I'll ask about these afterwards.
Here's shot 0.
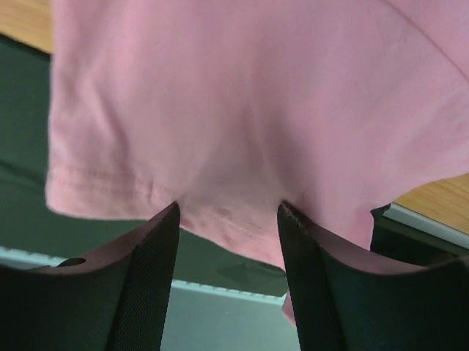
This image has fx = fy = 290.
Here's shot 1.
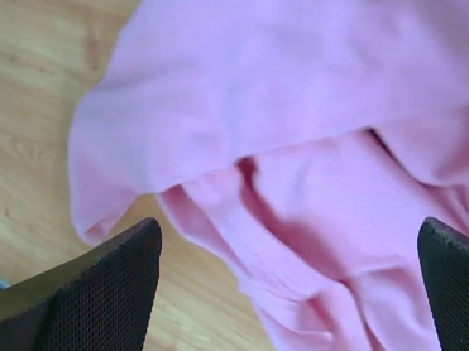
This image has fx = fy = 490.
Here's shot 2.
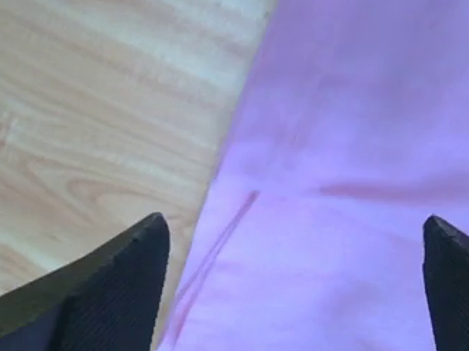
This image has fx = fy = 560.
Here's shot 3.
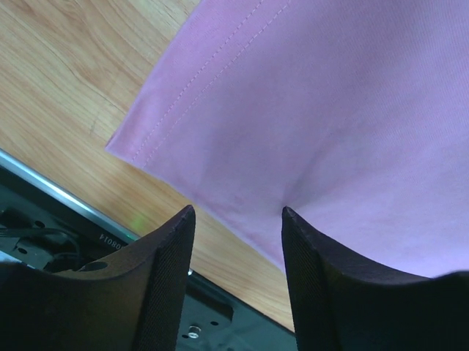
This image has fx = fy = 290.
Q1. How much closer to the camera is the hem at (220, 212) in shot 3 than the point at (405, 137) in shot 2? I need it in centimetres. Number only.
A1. 3.7

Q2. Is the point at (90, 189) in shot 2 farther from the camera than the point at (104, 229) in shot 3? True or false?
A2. True

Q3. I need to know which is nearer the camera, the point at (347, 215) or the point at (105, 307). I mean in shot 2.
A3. point at (105, 307)

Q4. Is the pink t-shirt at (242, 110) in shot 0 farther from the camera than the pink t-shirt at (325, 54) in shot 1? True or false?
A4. False

